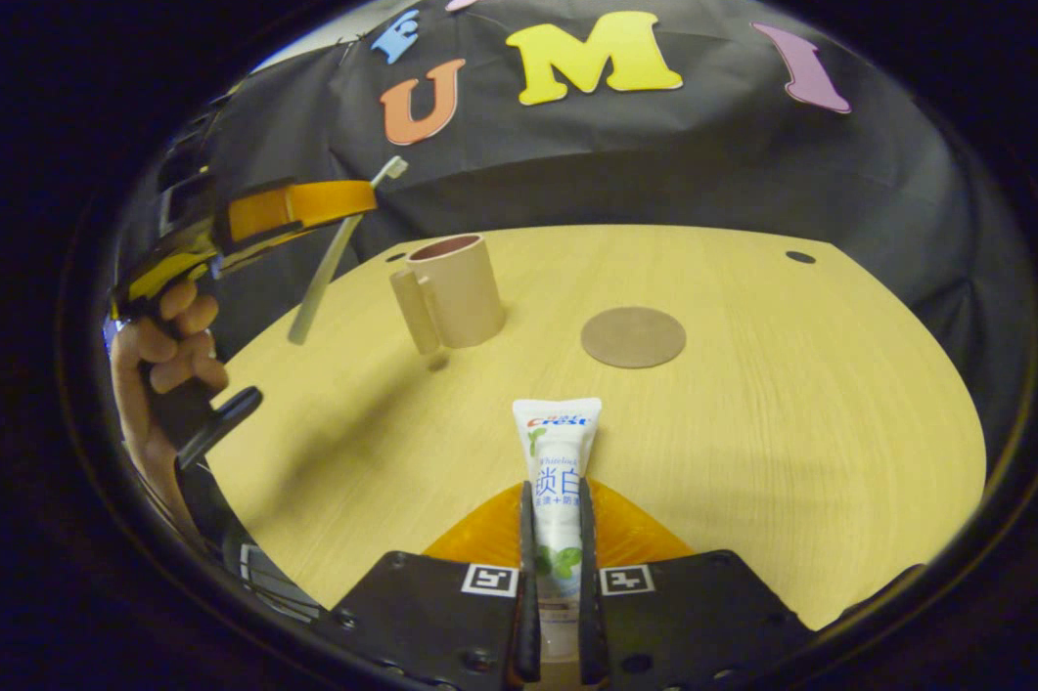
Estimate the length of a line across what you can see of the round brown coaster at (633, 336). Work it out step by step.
Actual span ≈ 9.6 cm
Edge pixels: (580, 338), (686, 338)
Apparent span = 686 - 580 = 106 px
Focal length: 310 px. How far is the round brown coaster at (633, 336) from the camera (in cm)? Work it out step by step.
Distance from the camera = focal length * actual span / apparent span = 310 * 9.6 / 106 = 28.1 cm
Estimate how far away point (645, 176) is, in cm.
53.8
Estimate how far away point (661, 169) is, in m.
0.51
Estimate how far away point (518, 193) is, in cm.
64.5
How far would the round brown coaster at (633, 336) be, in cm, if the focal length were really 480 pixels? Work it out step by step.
Distance from the camera = focal length * actual span / apparent span = 480 * 9.6 / 106 = 43.5 cm
